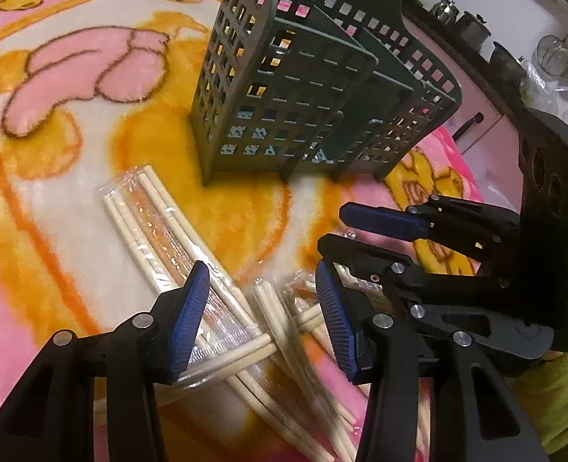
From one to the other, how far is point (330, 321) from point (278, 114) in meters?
0.10

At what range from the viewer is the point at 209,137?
152 mm

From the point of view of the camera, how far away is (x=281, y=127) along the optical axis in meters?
0.15

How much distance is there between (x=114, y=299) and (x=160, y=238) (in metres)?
0.04

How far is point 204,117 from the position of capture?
0.514 feet

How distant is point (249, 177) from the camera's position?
0.18m

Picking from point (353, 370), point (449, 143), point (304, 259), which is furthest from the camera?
point (449, 143)

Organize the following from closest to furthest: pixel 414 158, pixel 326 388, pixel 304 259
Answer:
pixel 326 388
pixel 304 259
pixel 414 158

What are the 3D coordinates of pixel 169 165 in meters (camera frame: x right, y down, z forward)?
(-0.069, -0.039, 0.156)

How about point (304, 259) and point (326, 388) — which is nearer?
point (326, 388)

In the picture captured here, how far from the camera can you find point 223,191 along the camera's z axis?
166 millimetres

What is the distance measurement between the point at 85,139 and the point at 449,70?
271mm

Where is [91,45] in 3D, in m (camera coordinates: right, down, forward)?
(-0.173, -0.166, 0.166)

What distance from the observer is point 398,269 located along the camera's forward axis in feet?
0.42

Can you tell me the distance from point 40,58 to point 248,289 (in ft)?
0.85

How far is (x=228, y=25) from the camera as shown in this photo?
0.12 m

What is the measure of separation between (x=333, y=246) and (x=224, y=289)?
6.4 centimetres

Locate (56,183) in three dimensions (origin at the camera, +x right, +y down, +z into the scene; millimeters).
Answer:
(-124, -23, 115)

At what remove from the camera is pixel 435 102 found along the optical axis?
0.551 ft

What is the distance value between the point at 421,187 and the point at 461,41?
0.42 m

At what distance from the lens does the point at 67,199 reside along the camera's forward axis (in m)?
0.12

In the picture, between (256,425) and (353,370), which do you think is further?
(256,425)
